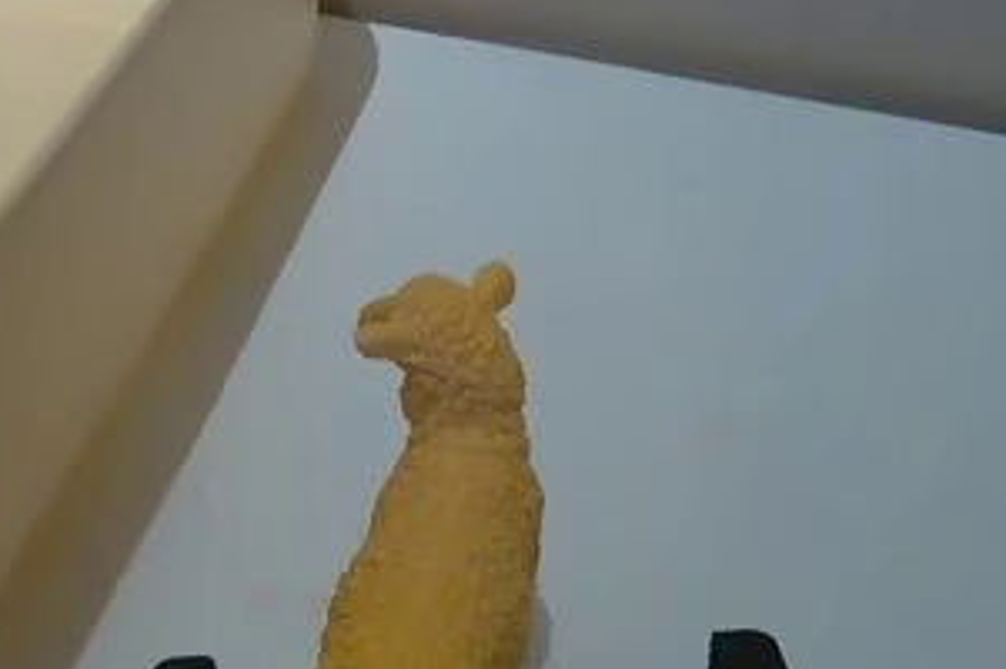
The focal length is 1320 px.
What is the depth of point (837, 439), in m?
0.267
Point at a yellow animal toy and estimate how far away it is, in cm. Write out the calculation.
Pixel: (432, 580)
Endpoints: (332, 596), (530, 633)
Apparent size = √((530 - 332)² + (633 - 596)²) = 201 px
Actual size ≈ 2.7 cm
Depth = focal length × actual size / apparent size = 1320 × 2.7 / 201 = 17.7 cm
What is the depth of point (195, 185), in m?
0.258
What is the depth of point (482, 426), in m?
0.187
